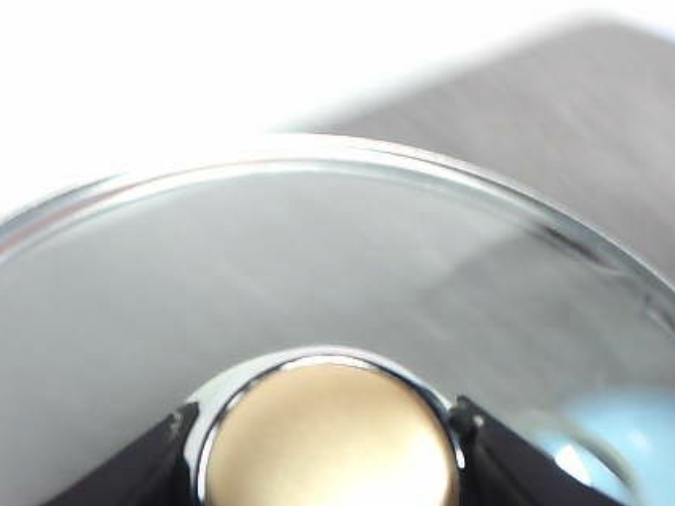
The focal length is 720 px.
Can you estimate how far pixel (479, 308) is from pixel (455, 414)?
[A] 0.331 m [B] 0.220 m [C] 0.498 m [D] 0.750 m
[C] 0.498 m
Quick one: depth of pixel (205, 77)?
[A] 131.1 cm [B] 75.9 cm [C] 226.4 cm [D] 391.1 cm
[B] 75.9 cm
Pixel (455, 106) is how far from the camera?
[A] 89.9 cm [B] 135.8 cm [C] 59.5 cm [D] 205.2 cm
[A] 89.9 cm
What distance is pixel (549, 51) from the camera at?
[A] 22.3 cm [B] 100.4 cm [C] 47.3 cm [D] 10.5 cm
[B] 100.4 cm
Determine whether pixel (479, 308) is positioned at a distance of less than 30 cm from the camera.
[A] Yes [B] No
[B] No
